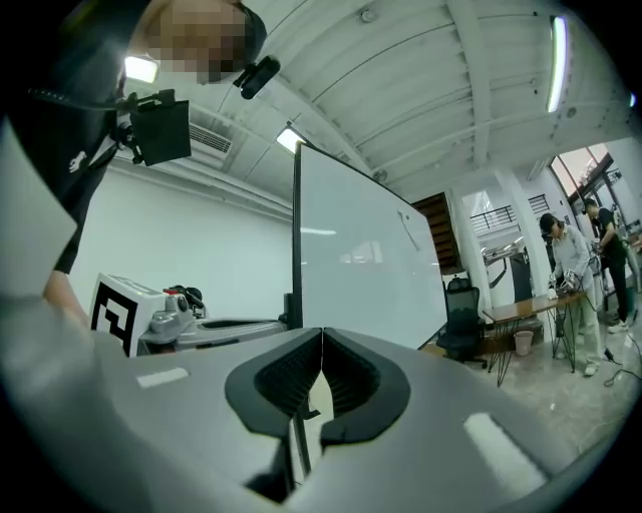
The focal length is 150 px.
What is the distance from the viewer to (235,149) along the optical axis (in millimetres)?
1569

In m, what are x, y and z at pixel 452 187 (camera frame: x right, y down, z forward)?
(2.313, -1.193, 2.080)

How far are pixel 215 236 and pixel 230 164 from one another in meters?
1.080

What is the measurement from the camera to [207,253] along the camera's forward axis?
6.077ft

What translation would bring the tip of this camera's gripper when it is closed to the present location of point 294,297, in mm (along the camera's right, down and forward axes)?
(-60, 47, 239)

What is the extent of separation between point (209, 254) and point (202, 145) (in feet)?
4.666

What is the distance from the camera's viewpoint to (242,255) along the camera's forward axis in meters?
2.244

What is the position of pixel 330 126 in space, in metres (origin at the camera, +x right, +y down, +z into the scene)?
(0.080, -1.359, 1.325)

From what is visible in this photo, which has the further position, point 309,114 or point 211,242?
point 211,242

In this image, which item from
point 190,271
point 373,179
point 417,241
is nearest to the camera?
point 373,179

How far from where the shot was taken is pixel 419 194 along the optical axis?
2346 millimetres

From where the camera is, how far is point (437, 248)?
3253 mm

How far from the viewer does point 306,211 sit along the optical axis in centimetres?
44.1

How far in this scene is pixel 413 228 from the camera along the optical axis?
89.6 centimetres

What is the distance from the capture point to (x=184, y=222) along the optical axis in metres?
1.626

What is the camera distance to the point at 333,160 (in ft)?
2.009

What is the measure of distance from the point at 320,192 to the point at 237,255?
216.5 centimetres

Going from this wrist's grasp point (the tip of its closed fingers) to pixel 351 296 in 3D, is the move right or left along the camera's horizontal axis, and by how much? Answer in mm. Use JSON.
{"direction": "right", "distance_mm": 94}

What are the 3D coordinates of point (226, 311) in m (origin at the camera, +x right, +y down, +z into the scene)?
(-1.376, 0.805, 1.874)

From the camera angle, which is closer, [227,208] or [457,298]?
[457,298]

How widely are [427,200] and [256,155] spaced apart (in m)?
3.190

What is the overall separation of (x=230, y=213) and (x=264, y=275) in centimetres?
117.1

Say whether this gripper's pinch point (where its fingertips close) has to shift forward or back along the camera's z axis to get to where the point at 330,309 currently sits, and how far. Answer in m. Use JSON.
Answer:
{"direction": "forward", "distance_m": 0.289}

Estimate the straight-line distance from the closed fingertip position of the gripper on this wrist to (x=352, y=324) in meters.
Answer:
0.363

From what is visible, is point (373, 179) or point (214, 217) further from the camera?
point (214, 217)

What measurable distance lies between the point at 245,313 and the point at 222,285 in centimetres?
54.0

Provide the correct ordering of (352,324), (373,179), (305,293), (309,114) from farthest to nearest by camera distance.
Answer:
(309,114)
(373,179)
(352,324)
(305,293)
